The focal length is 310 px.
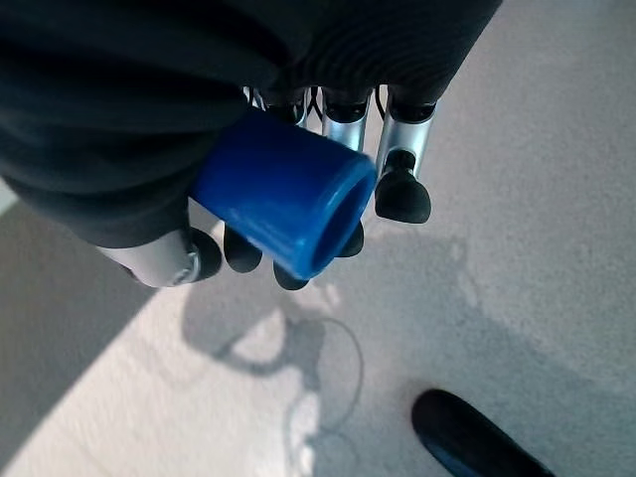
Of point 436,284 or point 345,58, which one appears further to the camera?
point 436,284

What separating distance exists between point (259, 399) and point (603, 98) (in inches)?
29.29

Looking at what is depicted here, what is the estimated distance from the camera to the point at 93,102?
0.043 metres

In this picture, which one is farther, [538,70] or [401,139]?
[538,70]

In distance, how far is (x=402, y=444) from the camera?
371 millimetres

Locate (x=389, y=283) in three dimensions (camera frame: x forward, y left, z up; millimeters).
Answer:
(428, -118, -42)

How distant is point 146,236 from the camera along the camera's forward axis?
0.083m

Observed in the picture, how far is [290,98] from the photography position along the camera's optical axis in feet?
0.361

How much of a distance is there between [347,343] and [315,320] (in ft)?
0.163

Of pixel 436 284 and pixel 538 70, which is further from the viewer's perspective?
pixel 538 70

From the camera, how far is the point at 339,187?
0.075 metres

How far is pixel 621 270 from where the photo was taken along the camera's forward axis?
0.432 m

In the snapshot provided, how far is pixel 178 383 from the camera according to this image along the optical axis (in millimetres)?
377

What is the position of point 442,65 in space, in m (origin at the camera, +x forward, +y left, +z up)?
(0.082, -0.037, 0.049)

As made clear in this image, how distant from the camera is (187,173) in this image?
7.1 cm

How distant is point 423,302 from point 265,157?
391 mm

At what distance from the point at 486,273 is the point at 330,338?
23.5 cm
